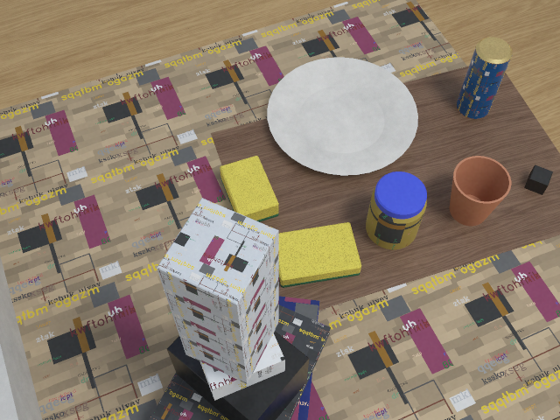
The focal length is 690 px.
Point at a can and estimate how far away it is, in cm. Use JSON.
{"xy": [484, 77], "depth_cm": 101.2}
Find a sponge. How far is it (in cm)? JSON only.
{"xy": [249, 189], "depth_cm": 98.6}
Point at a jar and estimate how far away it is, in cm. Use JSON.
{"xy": [395, 210], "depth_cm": 89.2}
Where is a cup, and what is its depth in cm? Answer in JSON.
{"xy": [478, 185], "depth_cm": 100.0}
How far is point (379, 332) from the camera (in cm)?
91.0
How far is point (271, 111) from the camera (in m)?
1.083
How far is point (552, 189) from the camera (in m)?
1.028
